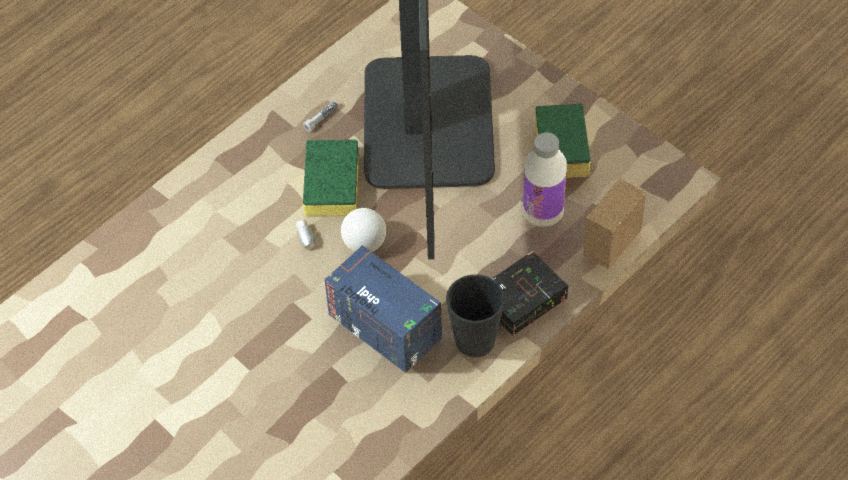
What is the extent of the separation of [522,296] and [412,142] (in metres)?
0.29

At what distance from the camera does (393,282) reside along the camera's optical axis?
2.20m

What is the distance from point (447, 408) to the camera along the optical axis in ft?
7.17

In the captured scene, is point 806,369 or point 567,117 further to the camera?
point 806,369

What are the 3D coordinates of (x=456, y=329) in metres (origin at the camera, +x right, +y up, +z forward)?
(0.039, -0.106, 2.182)

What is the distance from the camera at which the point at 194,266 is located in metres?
2.31

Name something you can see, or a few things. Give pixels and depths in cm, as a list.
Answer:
- box (529, 292): 224.5 cm
- bolt (319, 117): 243.6 cm

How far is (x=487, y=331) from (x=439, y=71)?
1.506 feet

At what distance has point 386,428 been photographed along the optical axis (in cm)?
217.1

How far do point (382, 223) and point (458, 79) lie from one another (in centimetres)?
28.2

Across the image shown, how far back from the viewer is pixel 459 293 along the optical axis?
2.20 m

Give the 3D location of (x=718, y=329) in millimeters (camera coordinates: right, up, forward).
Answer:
(474, -144, 2955)

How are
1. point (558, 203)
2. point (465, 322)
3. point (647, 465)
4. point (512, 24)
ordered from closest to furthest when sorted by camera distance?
point (465, 322)
point (558, 203)
point (647, 465)
point (512, 24)

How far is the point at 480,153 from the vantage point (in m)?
2.40

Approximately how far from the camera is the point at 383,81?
2473mm

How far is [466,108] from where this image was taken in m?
2.44

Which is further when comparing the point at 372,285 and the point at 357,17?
the point at 357,17

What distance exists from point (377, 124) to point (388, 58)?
0.12 meters
